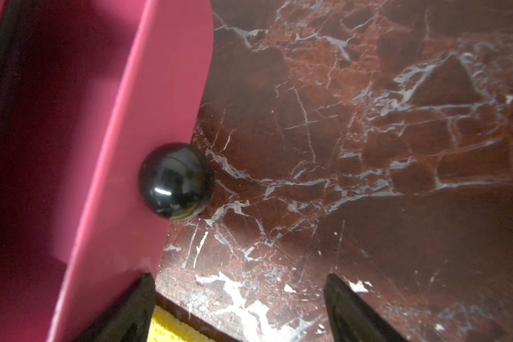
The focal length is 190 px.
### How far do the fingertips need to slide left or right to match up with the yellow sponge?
Left: 2.2 in.

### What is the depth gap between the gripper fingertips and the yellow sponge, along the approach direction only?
0.8 in.

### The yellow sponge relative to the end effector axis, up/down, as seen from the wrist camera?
Down: 3.4 in.

